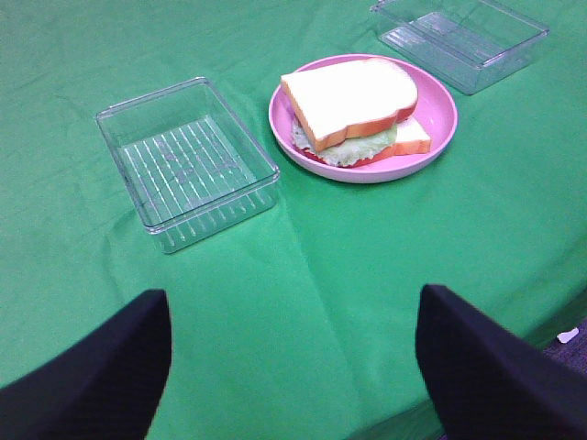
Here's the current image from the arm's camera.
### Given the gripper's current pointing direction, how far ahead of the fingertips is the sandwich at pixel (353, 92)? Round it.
16 inches

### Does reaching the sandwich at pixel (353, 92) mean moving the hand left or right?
Right

